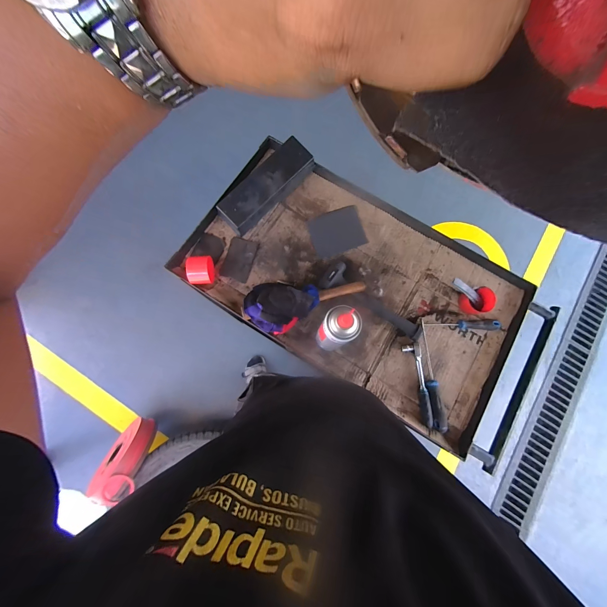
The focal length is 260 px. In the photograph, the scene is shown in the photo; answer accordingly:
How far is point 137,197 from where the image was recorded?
134.3cm

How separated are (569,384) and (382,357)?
147.9cm

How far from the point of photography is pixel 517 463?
51.91 inches

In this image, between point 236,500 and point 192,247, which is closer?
point 236,500

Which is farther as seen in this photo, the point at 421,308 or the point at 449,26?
the point at 421,308

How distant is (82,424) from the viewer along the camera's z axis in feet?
4.185

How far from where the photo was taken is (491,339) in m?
0.653

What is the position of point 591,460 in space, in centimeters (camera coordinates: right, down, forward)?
(142.6, 77.6, 130.7)

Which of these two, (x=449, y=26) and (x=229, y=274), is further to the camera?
(x=229, y=274)

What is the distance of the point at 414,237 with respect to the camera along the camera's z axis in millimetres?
711

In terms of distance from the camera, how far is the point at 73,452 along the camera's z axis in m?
1.263

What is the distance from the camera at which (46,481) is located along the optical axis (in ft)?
0.528

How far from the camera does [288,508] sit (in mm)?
173

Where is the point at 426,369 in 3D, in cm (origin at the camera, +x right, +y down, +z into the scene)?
(29.4, 15.9, 63.5)

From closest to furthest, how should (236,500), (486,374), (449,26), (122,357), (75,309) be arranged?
(449,26)
(236,500)
(486,374)
(75,309)
(122,357)

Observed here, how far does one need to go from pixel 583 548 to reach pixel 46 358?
8.226 ft

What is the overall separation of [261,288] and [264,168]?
31.3cm

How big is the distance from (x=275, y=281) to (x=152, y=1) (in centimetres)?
60.4

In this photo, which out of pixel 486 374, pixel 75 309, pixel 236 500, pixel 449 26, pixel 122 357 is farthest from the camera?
pixel 122 357

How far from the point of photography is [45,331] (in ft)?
3.903

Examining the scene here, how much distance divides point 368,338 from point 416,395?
17.3 centimetres

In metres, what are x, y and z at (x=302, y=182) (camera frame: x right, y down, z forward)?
(-0.003, -0.337, 0.737)

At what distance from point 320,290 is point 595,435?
173.5cm
